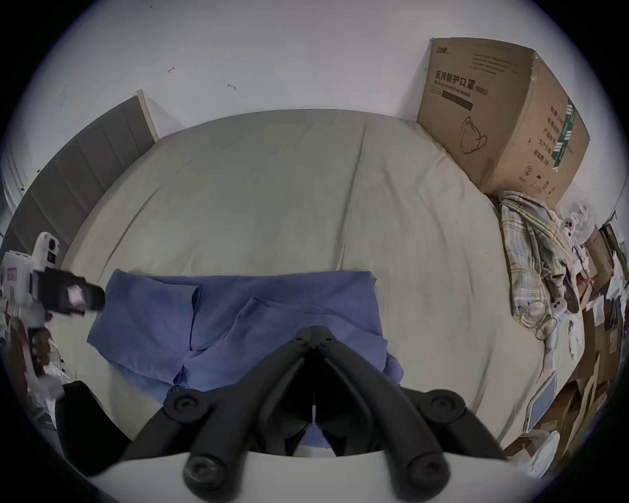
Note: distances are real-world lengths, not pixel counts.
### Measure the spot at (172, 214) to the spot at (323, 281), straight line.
About 33.5cm.

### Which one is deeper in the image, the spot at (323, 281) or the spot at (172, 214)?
I'd go with the spot at (172, 214).

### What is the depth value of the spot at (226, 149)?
Maybe 45.5cm.

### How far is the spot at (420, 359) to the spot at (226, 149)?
63.8cm or so.

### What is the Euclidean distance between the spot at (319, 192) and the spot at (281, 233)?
The distance is about 11.4cm.

